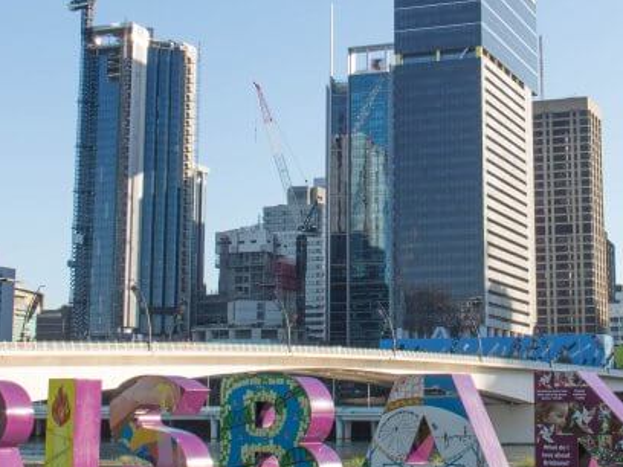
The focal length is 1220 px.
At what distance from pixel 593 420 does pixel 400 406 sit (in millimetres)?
5512

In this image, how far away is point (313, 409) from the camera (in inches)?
1344

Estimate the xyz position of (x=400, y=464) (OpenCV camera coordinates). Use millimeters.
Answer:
(2383, 6163, 32406)

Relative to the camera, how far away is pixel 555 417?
30.9m

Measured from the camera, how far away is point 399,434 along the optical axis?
32.8 m

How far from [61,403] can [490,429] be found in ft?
45.3

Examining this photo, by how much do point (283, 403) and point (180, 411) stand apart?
15.3 feet

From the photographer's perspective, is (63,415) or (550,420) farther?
(63,415)

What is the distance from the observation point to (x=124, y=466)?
37187 mm

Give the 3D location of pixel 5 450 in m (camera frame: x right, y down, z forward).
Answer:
(-9.71, 6.91, 39.12)

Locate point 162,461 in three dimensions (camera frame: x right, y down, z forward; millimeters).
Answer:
(-4336, 6661, 35758)

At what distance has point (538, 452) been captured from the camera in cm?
3076

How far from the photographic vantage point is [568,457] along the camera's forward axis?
3037 centimetres

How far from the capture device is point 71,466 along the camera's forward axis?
36838 mm

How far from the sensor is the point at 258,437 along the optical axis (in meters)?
35.0

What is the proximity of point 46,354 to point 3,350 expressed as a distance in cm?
409

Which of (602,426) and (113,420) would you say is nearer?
(602,426)

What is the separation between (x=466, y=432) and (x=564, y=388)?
279 centimetres

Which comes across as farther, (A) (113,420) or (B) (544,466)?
(A) (113,420)

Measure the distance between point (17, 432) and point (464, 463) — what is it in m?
15.2

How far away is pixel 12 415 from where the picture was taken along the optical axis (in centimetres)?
3851
